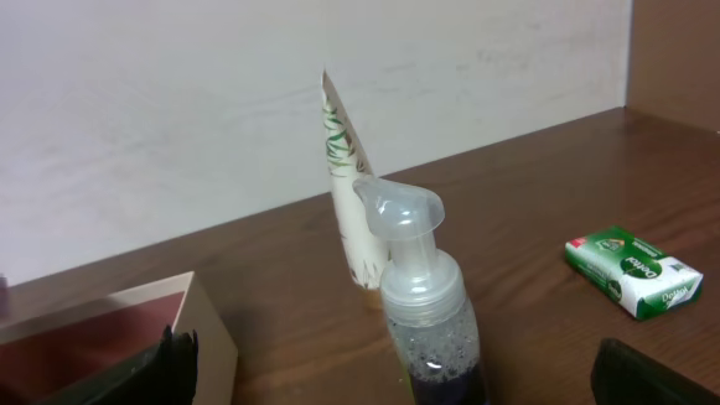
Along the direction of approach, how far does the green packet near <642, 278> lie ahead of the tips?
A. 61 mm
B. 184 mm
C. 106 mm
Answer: B.
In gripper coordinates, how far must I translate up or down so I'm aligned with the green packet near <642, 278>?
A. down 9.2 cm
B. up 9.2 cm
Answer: A.
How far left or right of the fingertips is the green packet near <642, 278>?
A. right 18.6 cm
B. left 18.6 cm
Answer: A.
